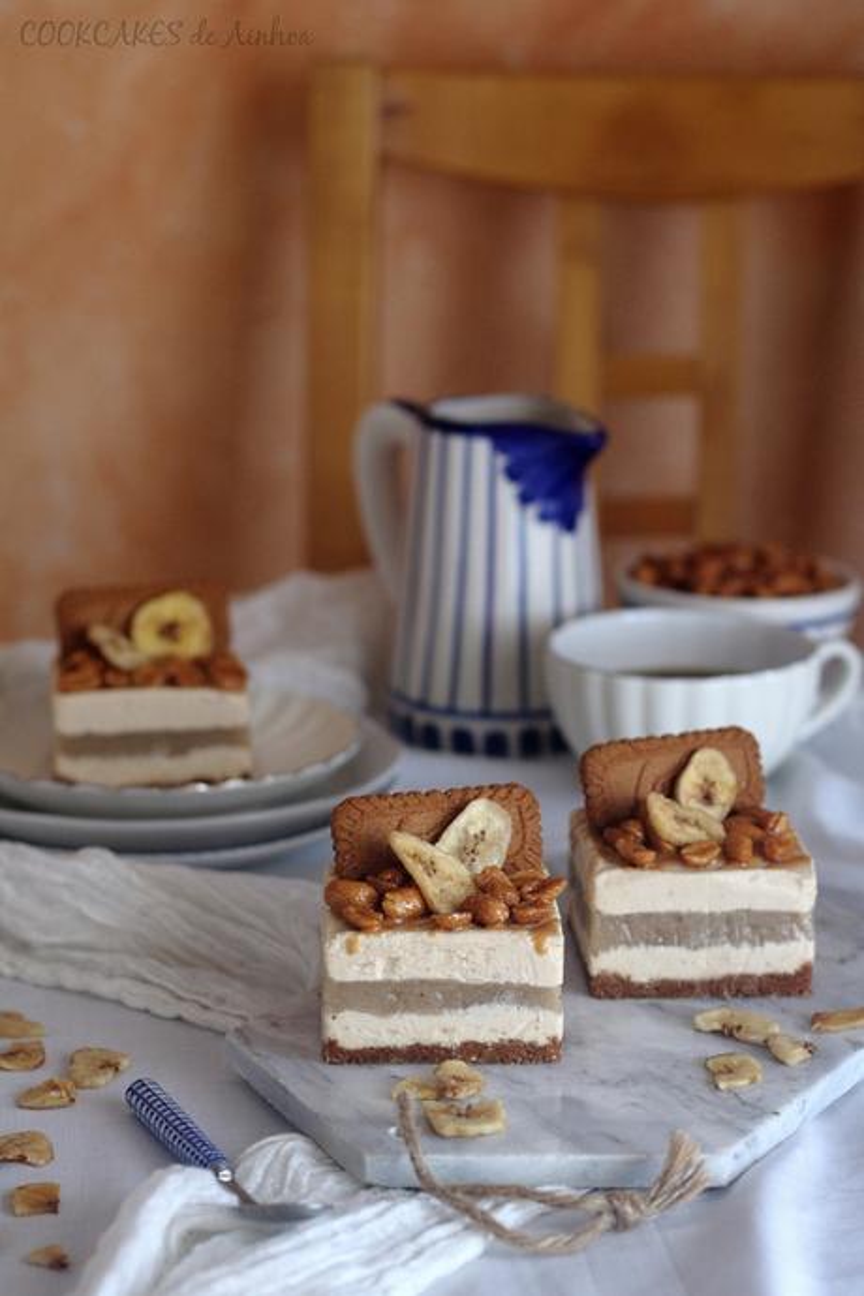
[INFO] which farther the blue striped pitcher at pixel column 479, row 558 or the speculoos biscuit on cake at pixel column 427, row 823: the blue striped pitcher
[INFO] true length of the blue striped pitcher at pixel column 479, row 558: 14.1 centimetres
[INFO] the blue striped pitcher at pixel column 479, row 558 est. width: 8.9 centimetres
